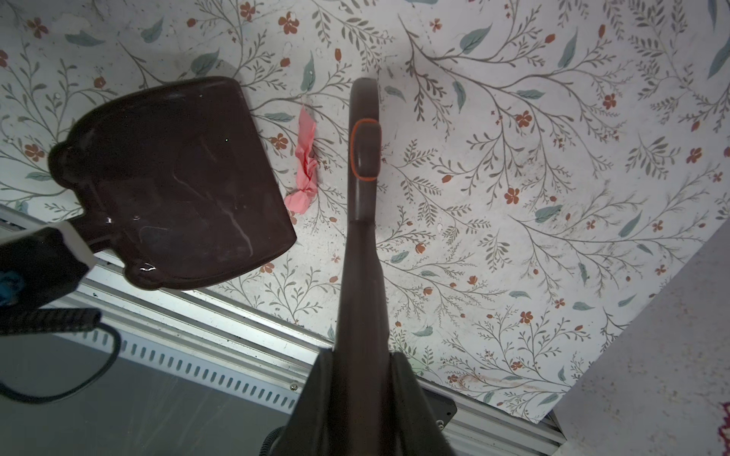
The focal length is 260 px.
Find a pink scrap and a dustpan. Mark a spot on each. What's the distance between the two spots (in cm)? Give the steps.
Pink scrap: pixel (305, 166), depth ≈ 26.4 cm
Dustpan: pixel (170, 181), depth ≈ 22.4 cm
Gap in the image plane ≈ 11.2 cm
Depth gap = 26.4 − 22.4 = 4.0 cm
Distance = √(gap in the image plane² + depth gap²) = √(11.2² + 4.0²) = 11.9 cm
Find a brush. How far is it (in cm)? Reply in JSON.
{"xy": [364, 198], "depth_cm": 14.6}
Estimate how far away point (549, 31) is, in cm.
24.1
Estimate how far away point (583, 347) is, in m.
0.361
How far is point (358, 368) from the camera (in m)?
0.081
